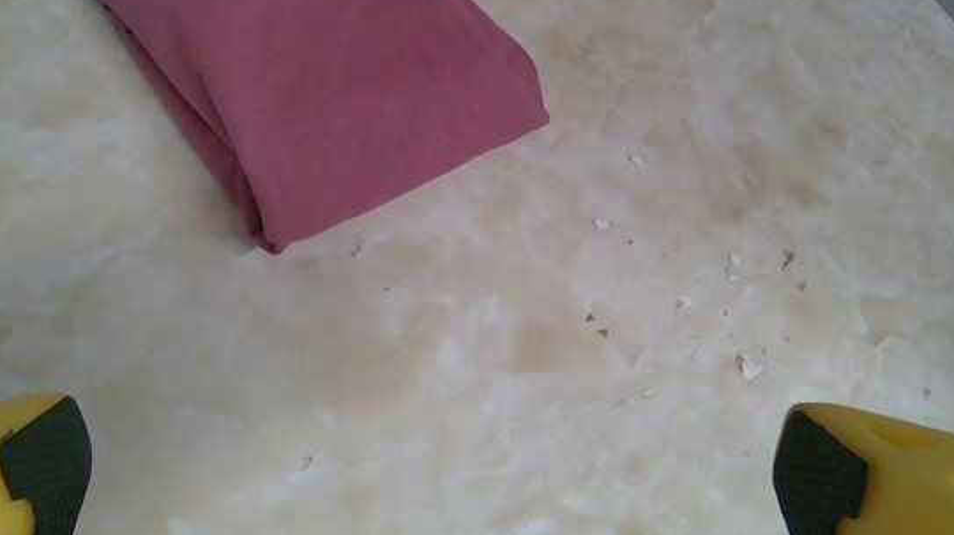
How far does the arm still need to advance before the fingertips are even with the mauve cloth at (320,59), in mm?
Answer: 241 mm
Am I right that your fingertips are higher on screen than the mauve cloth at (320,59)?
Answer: no
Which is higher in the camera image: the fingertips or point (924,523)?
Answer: the fingertips
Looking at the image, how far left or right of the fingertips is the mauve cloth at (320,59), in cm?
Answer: 5 cm to the left
